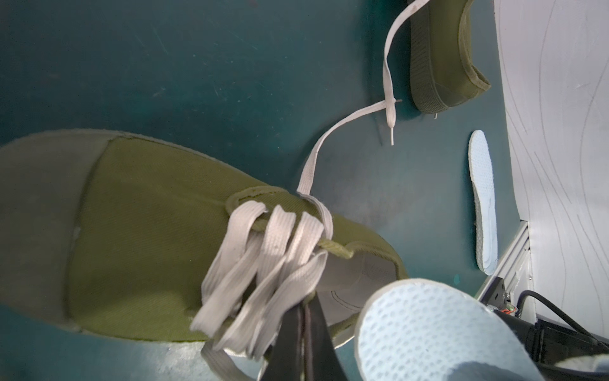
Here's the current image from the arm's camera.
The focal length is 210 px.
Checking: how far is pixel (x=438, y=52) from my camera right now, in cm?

23.4

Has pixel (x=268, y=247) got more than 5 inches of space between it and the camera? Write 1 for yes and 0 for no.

0

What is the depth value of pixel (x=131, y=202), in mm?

99

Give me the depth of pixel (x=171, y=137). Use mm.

140

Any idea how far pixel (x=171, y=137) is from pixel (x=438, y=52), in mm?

276

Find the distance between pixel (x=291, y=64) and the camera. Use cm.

18.5

